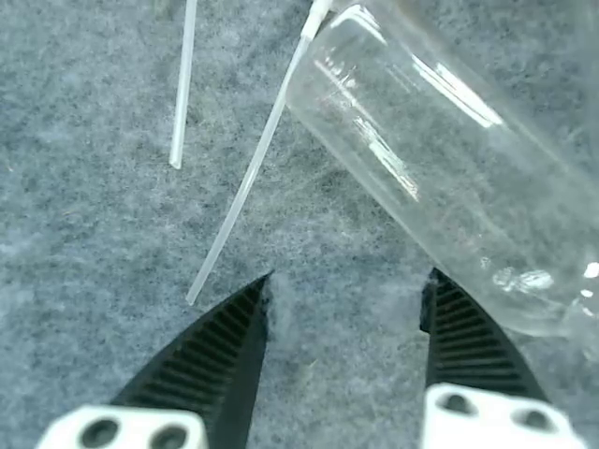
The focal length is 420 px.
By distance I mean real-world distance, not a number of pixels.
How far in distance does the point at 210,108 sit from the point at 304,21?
0.042 metres

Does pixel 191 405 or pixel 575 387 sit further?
pixel 575 387

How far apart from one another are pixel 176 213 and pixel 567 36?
0.448 ft

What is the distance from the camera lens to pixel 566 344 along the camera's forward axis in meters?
0.128

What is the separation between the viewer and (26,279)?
5.51 inches

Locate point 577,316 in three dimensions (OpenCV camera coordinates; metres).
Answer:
(0.083, 0.028, 0.127)

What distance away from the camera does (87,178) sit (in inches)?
5.53

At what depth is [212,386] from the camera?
8.6 centimetres

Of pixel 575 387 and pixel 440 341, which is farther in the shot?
pixel 575 387

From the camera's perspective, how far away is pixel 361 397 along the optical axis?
0.429ft

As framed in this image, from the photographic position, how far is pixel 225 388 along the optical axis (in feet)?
0.282

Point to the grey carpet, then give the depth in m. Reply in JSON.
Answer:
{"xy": [94, 234], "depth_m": 0.139}

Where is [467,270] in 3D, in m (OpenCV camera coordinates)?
(0.052, 0.014, 0.130)

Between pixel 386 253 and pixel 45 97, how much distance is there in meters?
0.125

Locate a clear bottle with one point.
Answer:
(440,169)

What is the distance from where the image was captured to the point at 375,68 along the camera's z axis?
13.6cm

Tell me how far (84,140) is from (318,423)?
0.119 m

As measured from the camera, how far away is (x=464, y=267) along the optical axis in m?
0.131
